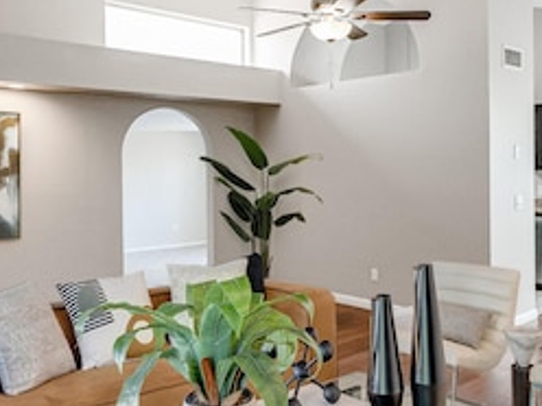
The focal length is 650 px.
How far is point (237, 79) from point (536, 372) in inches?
170

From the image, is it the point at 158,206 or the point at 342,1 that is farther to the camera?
the point at 158,206

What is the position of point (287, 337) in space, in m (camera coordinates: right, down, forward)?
(0.06, 0.40, 2.00)

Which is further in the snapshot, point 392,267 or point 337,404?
point 392,267

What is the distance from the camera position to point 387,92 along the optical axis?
5.87 meters

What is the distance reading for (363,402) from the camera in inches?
98.0

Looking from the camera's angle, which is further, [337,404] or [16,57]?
[16,57]

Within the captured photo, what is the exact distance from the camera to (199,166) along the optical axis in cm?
1121

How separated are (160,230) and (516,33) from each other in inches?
279

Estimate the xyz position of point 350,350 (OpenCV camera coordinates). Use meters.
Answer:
(0.61, 1.09, 4.90)

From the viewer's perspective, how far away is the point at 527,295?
561 cm

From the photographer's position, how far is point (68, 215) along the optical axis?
6.01 meters

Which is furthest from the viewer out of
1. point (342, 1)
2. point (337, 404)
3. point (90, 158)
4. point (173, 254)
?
point (173, 254)

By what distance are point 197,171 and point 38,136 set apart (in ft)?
18.4

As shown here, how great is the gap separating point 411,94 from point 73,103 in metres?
3.04

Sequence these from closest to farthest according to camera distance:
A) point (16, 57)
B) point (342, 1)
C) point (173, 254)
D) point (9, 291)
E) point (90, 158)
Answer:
point (9, 291) → point (342, 1) → point (16, 57) → point (90, 158) → point (173, 254)

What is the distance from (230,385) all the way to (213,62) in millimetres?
4919

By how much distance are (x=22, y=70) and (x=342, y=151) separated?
2888 millimetres

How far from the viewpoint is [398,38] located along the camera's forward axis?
7.15 m

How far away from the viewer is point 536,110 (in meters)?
7.35

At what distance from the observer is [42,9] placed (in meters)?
5.75

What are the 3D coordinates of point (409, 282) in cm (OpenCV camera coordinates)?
(126, 70, 580)

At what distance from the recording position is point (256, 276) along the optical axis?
12.4ft
